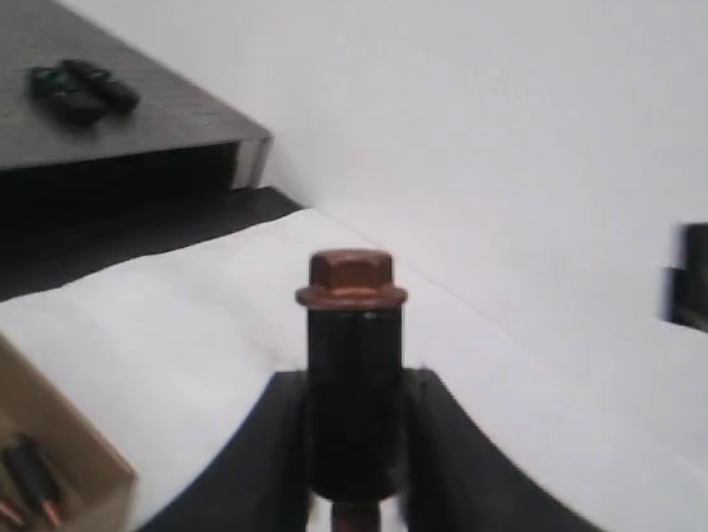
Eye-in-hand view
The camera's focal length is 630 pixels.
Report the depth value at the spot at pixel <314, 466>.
Roughly 10.6 cm.
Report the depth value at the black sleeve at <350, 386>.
Roughly 10.3 cm.
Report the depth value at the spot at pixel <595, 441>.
Roughly 43.4 cm.
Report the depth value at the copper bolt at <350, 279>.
Roughly 10.6 cm.
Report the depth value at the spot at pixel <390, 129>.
Roughly 57.6 cm.
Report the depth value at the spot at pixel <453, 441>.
Roughly 9.0 cm.
